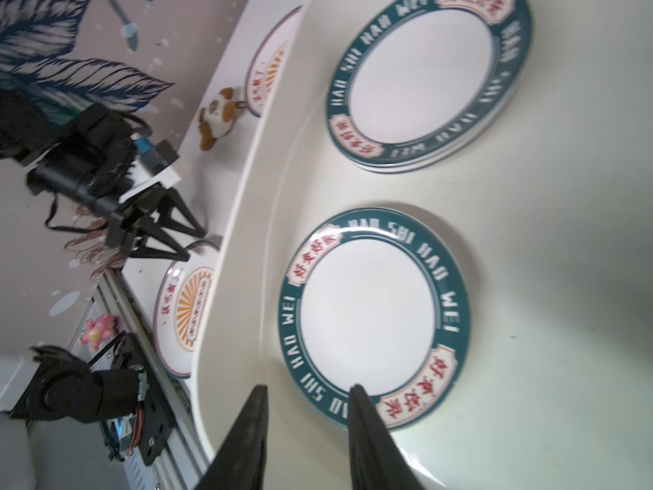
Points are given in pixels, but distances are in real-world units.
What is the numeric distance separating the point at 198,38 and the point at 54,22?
240mm

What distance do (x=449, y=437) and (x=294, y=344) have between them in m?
0.147

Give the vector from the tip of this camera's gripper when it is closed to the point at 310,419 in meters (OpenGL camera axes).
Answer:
(-0.008, -0.108, -0.170)

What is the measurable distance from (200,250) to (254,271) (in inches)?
7.59

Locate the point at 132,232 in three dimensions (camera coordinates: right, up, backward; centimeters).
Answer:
(-25.2, 1.5, -33.7)

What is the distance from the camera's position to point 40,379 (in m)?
0.297

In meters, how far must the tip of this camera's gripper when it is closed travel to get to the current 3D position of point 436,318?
0.162

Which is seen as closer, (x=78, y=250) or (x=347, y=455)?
(x=347, y=455)

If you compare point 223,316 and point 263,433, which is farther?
point 223,316

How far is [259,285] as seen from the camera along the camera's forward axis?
0.289 metres

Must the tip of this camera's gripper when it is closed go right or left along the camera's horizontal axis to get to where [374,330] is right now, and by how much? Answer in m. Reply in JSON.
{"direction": "right", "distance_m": 0.051}

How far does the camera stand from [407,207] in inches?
10.55

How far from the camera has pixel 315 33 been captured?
302 mm

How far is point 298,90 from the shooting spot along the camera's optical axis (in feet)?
0.975

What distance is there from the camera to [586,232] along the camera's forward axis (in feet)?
0.650

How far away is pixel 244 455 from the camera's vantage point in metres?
0.064

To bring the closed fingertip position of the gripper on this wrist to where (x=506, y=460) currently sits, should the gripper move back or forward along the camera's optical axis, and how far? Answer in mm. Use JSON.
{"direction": "forward", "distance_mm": 95}

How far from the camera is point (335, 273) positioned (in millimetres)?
288

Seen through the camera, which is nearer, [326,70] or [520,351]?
[520,351]

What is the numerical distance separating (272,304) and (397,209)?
0.163 metres

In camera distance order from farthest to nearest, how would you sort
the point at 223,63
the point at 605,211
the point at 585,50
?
the point at 223,63
the point at 585,50
the point at 605,211

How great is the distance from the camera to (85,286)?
57.7 cm

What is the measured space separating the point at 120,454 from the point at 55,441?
26.5 centimetres

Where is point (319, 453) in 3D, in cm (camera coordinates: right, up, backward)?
(-0.7, -17.3, -24.7)

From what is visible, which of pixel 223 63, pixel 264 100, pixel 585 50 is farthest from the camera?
pixel 223 63

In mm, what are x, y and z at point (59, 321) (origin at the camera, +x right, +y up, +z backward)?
(-589, -159, -564)

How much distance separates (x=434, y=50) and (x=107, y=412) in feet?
1.862
